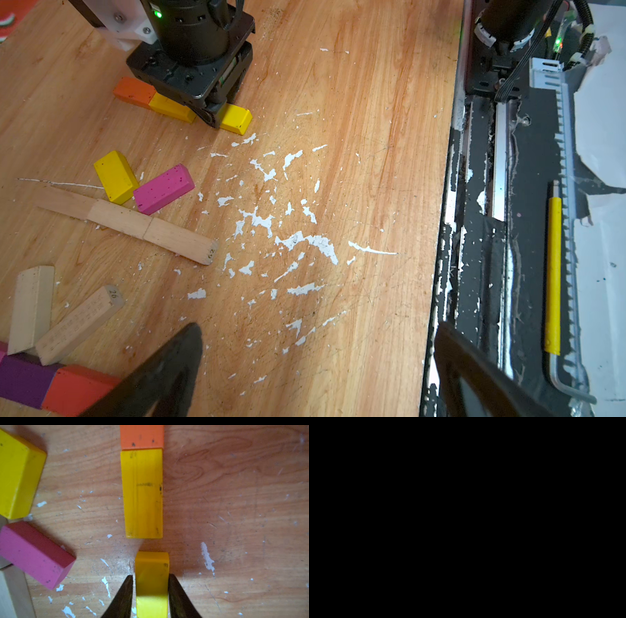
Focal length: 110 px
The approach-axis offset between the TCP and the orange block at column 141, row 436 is 2.4 centimeters.
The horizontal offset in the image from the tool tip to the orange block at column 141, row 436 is 0.7 centimeters to the left.
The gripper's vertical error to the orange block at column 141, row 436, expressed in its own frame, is 10.1 centimeters up.
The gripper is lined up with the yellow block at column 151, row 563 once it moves 0.1 centimeters to the left and 2.1 centimeters up.
